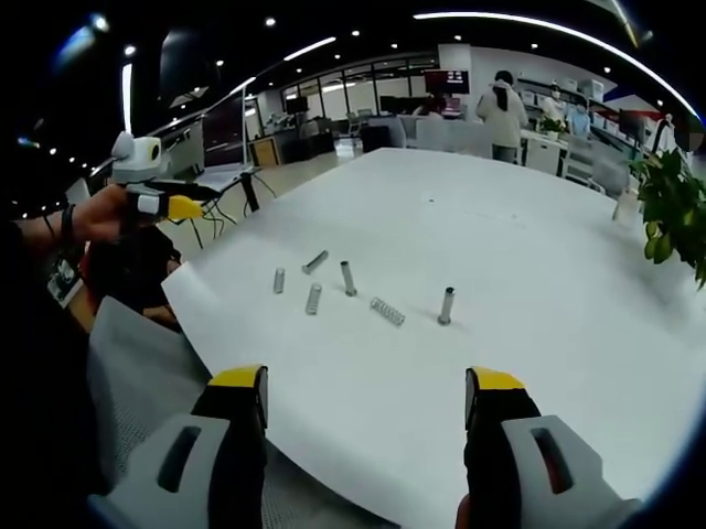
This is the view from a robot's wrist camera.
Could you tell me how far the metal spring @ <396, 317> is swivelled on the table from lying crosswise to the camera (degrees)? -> 47
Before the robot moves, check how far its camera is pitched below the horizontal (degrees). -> 38
